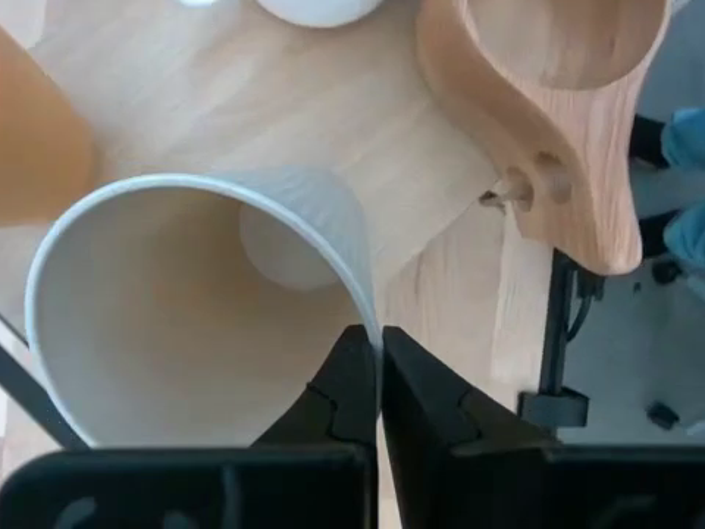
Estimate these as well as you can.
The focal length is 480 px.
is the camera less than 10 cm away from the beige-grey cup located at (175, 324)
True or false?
False.

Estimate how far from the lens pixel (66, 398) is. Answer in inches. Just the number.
4.4

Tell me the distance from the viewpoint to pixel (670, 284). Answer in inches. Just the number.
51.8

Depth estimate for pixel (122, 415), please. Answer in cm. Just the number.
12.0

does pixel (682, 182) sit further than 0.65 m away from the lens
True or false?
True.

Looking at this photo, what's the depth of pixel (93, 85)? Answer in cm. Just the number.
21.8

